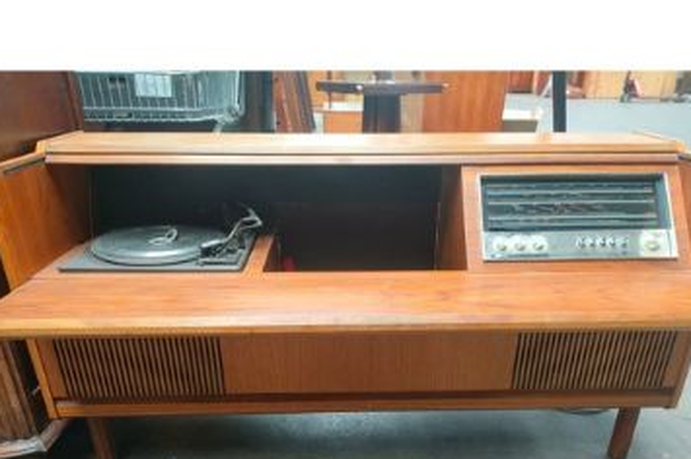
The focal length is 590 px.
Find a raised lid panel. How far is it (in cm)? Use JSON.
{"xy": [345, 144], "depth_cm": 120.3}
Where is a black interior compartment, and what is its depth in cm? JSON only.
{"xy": [290, 209], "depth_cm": 151.3}
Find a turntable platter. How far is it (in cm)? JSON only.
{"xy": [152, 244], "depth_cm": 124.2}
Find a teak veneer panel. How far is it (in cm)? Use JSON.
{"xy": [351, 306], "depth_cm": 103.6}
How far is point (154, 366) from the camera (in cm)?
117.4
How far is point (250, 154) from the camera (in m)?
1.171
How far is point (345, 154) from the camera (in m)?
1.173
